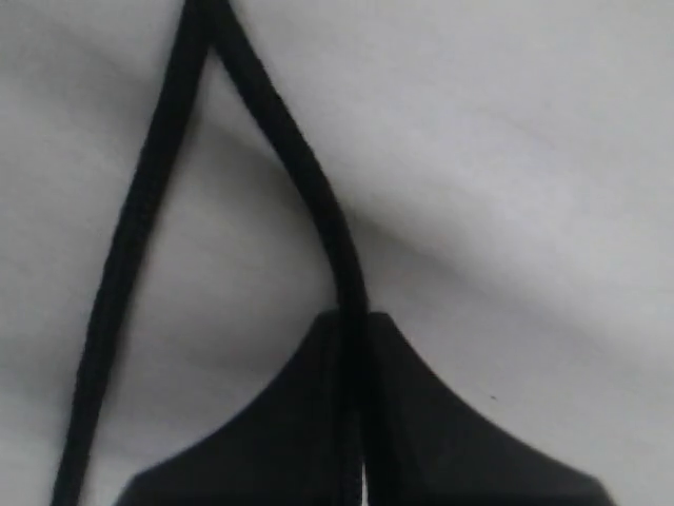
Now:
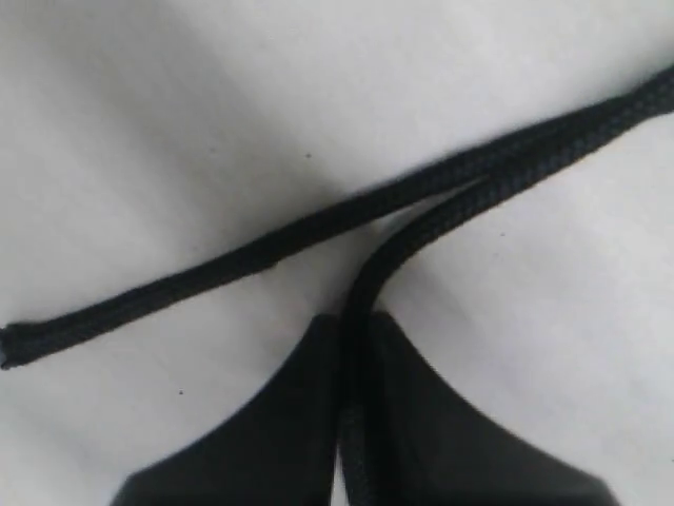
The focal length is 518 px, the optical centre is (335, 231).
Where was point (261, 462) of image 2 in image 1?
on the gripper
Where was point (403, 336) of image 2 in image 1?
on the gripper
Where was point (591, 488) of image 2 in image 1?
on the gripper
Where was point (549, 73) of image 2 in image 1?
out of view
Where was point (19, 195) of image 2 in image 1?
out of view
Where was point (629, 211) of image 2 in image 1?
out of view
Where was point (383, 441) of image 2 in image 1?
on the gripper
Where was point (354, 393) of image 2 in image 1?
on the gripper
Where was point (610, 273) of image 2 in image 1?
out of view
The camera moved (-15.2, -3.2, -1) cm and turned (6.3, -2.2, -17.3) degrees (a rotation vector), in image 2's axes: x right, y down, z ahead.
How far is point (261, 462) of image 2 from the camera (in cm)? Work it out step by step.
In image 1: it moves with the camera, so can't triangulate
Estimated depth ≈ 5.9 cm
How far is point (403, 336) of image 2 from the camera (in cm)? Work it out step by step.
In image 1: it moves with the camera, so can't triangulate
Estimated depth ≈ 10.3 cm
